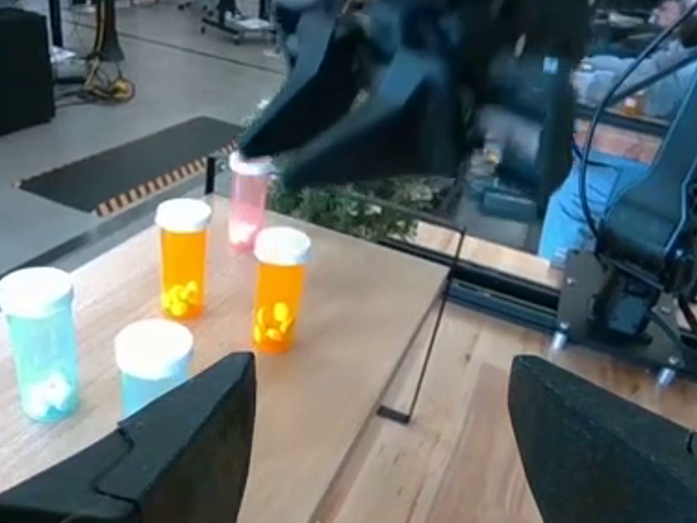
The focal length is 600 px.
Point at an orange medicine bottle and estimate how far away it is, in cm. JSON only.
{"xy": [284, 243], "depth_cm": 29.4}
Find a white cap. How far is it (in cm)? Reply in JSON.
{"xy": [36, 286], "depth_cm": 23.3}
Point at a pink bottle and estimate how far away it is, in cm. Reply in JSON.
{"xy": [254, 193], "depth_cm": 39.2}
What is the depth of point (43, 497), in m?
0.057
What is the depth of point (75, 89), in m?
3.822
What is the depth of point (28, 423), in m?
0.252
